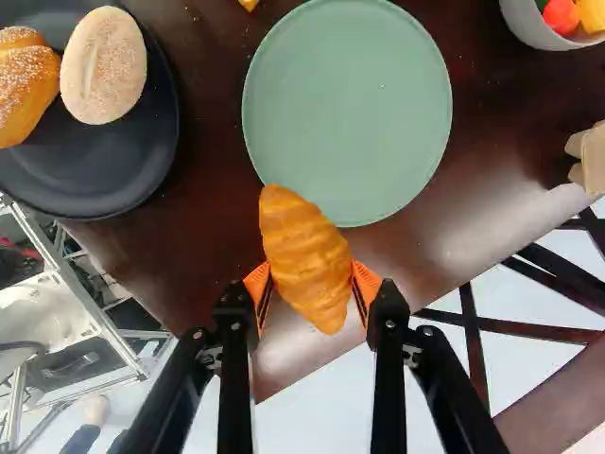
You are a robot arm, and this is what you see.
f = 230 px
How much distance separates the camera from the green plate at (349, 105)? 27.3 cm.
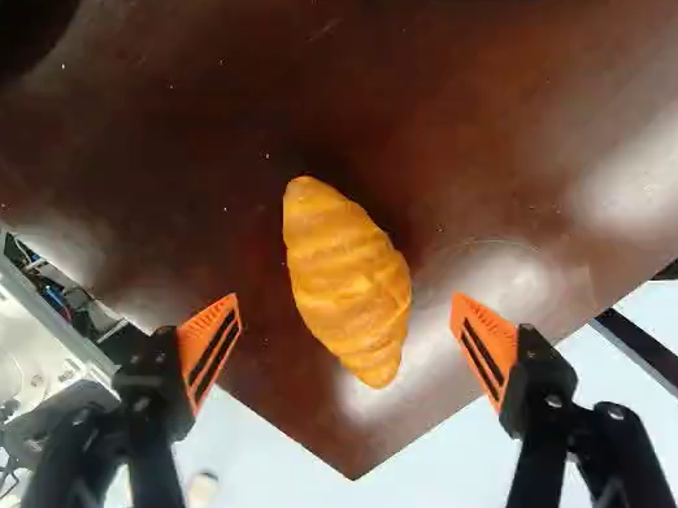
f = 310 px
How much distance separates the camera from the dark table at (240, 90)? 16.9 cm.
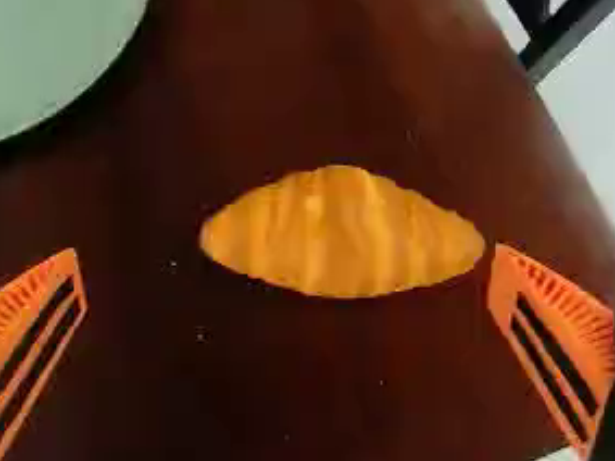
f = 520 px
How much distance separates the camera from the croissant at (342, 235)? 24.8 cm.
